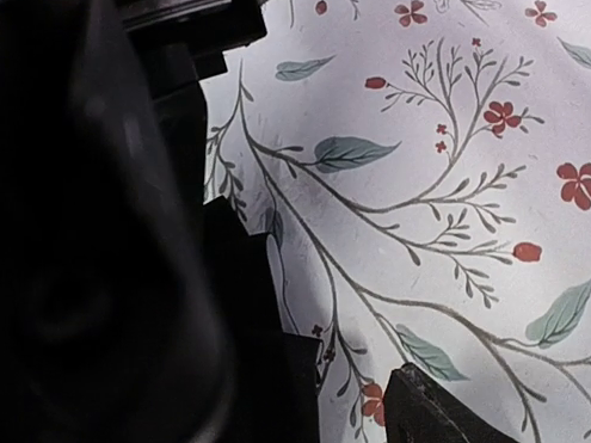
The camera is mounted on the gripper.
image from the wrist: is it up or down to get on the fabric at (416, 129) Up
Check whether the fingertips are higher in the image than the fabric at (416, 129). No
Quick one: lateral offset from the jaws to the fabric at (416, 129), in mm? Right 63 millimetres
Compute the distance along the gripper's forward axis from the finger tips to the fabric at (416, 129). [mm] 66 millimetres
